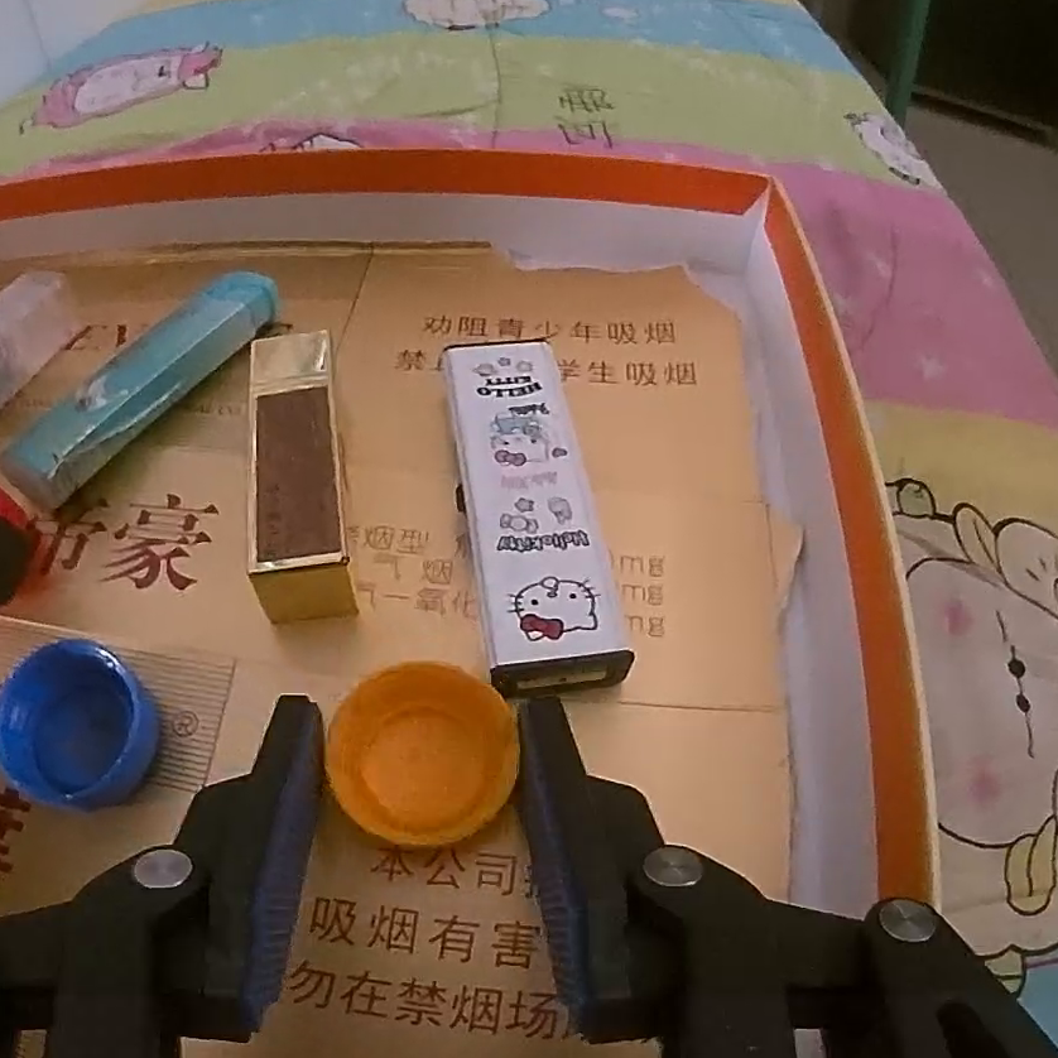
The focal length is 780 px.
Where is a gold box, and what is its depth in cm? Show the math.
Position in the image: (296, 515)
Edge pixels: (249, 481), (344, 472)
Apparent size = sqrt((344 - 249)^2 + (481 - 472)^2) = 95 px
Real size ≈ 1.8 cm
Depth = focal length * real size / apparent size = 780 * 1.8 / 95 = 14.8 cm
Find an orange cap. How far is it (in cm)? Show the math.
Position in the image: (422, 744)
Edge pixels: (422, 662), (422, 846)
Apparent size = 846 - 662 = 184 px
Real size ≈ 2.9 cm
Depth = focal length * real size / apparent size = 780 * 2.9 / 184 = 12.3 cm
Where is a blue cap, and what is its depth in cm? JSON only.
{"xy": [71, 715], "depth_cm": 12.9}
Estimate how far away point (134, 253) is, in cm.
22.6
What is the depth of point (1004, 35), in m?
1.21
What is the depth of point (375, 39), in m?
0.34
